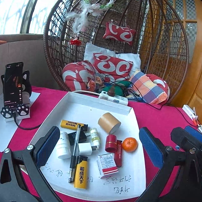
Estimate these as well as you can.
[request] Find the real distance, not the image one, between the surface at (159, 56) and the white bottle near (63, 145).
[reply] approx 99.3 centimeters
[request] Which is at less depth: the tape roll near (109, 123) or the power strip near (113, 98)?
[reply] Pretty sure it's the tape roll.
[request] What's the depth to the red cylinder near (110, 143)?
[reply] About 21.8 centimeters.
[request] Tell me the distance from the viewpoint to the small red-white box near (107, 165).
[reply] Looks like 16.0 centimeters.
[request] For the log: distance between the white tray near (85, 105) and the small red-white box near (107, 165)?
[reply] It comes to 23.9 centimeters.
